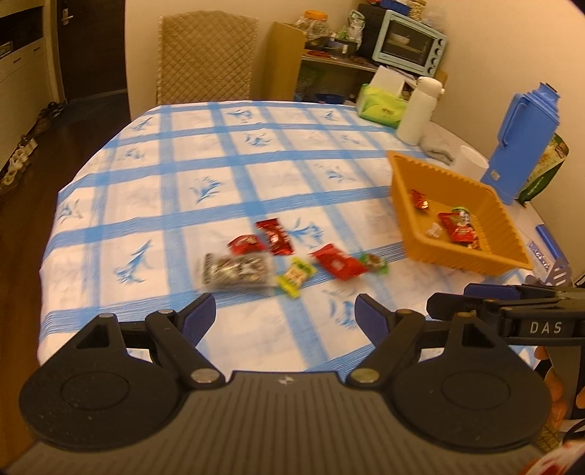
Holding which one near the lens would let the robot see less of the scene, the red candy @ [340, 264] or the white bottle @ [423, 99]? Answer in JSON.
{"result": "the white bottle"}
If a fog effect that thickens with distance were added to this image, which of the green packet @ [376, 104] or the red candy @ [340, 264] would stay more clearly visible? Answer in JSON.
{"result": "the red candy"}
